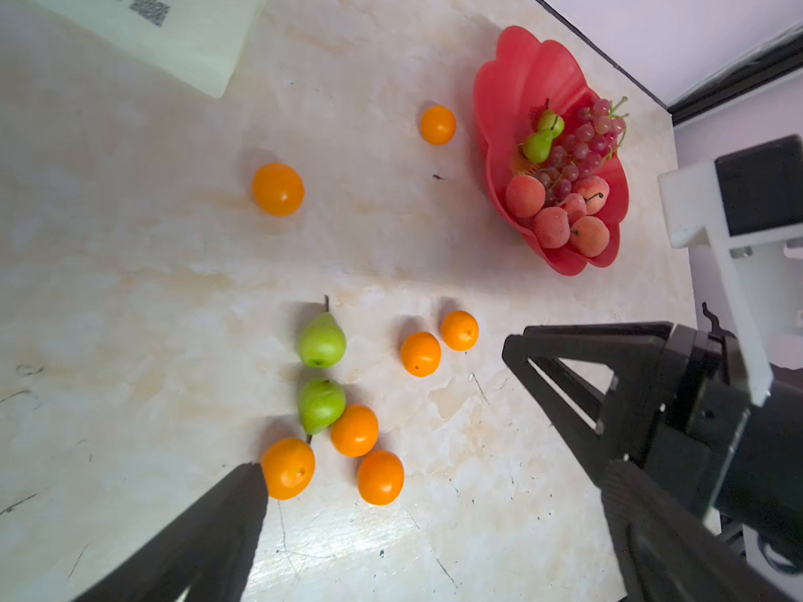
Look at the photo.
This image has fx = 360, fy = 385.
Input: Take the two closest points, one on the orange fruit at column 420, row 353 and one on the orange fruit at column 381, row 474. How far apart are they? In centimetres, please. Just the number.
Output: 5.4
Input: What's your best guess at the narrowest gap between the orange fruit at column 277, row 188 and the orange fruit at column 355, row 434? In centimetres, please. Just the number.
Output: 12.8
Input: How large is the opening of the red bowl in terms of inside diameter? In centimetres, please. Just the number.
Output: 22.8
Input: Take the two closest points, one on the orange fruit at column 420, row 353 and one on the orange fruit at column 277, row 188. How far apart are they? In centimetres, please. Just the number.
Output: 12.0
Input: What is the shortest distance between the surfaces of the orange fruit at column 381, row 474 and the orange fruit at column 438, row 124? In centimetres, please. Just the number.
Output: 24.5
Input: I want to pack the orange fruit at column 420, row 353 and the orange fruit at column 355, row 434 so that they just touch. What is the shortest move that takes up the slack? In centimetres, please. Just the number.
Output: 4.2
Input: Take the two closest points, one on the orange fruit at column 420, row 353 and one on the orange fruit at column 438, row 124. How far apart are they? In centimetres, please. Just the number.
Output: 16.3
